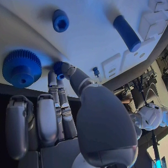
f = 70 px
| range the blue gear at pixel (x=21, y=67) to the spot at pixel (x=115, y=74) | 29 cm |
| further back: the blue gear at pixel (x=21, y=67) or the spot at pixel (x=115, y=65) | the spot at pixel (x=115, y=65) |
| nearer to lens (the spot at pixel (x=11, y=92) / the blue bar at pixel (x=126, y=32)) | the blue bar at pixel (x=126, y=32) |
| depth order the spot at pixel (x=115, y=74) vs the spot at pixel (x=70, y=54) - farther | the spot at pixel (x=115, y=74) |
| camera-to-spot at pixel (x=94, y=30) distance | 9 cm |
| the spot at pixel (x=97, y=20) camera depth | 8 cm |
